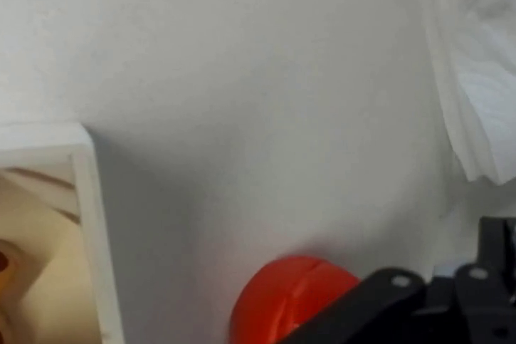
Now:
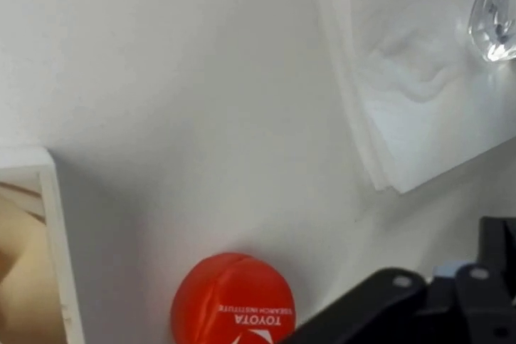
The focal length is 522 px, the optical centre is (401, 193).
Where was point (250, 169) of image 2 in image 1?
[324, 153]
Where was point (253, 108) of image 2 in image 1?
[329, 79]
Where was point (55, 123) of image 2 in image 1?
[94, 92]
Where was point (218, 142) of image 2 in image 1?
[288, 120]
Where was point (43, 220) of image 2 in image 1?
[77, 219]
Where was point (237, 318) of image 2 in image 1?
hidden
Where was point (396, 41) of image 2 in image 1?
[495, 0]
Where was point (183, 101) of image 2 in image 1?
[248, 68]
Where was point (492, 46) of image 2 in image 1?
out of view
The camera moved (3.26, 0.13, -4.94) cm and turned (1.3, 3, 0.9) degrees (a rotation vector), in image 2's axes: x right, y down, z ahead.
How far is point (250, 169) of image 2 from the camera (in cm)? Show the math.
Match in image 1: (324, 153)
Lens distortion: small
Without the rotation = (324, 153) rotated by (-1.3, -3, -0.9) degrees = (295, 166)
Shift in x = 295 − 250 = 45 px
Pixels from centre = 295 − 401 = -106 px
Depth = (focal length × move right − pixels from centre × move ahead) / shift = (522 × 3.26 − (-106) × (-4.94)) / 45 = (1701.72 − 523.64) / 45 = 1178.08 / 45 = 26.2 cm
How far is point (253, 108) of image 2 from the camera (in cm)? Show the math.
Match in image 1: (329, 79)
Lens distortion: small
Without the rotation = (329, 79) rotated by (-1.3, -3, -0.9) degrees = (300, 92)
Shift in x = 300 − 253 = 47 px
Pixels from centre = 300 − 401 = -101 px
Depth = (focal length × move right − pixels from centre × move ahead) / shift = (522 × 3.26 − (-101) × (-4.94)) / 47 = (1701.72 − 498.94) / 47 = 1202.78 / 47 = 25.6 cm
